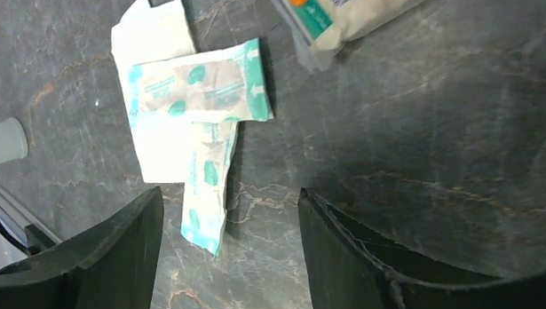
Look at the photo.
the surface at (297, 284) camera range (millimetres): 172
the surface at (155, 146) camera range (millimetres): 200
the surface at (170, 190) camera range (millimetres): 222
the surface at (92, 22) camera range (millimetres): 230
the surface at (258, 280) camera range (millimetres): 189
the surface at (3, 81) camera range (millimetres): 386
